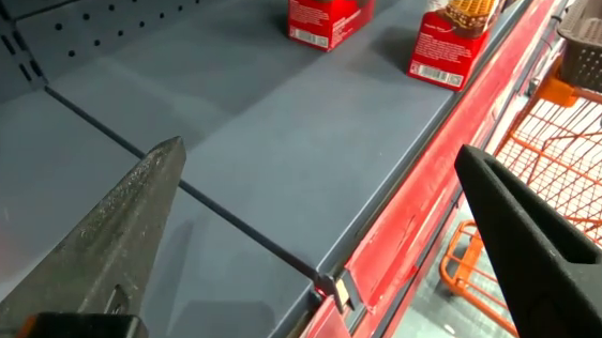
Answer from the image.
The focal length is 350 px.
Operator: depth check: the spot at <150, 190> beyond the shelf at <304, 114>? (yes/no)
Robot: No.
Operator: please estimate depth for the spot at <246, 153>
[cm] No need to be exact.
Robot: 23 cm.
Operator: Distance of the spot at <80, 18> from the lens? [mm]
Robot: 287 mm.
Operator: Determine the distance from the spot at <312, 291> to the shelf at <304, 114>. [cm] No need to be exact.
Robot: 13 cm.
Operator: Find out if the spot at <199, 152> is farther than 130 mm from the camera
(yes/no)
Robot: Yes.
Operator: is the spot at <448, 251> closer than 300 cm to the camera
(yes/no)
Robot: Yes.
